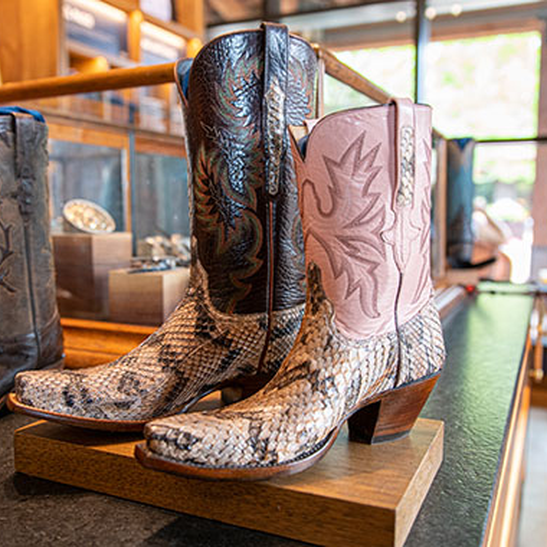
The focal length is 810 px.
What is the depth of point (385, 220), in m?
0.65
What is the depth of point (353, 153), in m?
0.64
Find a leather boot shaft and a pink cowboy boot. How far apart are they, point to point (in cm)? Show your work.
Leather boot shaft: at (248, 164), depth ≈ 73.6 cm
Pink cowboy boot: at (344, 310), depth ≈ 65.9 cm
Difference in the image plane ≈ 15.0 cm
Depth difference = 73.6 - 65.9 = 7.7 cm
Distance = √(difference in the image plane² + depth difference²) = √(15.0² + 7.7²) = 16.9 cm
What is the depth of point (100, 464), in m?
0.69
